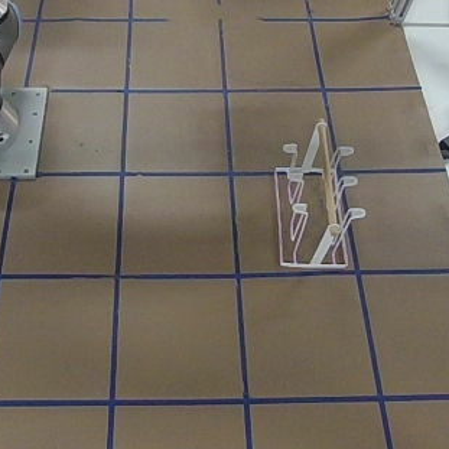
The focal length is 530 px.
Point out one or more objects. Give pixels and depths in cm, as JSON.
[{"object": "white wire cup rack", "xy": [312, 224], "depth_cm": 111.7}]
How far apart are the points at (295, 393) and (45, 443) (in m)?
0.45
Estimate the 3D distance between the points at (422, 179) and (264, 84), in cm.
42.4
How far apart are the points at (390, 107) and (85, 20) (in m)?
0.81
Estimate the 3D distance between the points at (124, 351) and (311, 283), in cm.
38.6
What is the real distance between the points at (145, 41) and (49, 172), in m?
0.45
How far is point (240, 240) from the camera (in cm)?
110.2
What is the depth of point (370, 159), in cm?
119.6
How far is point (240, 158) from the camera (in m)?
1.20
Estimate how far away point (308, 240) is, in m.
1.09
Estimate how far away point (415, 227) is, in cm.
111.2
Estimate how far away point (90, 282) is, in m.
1.06
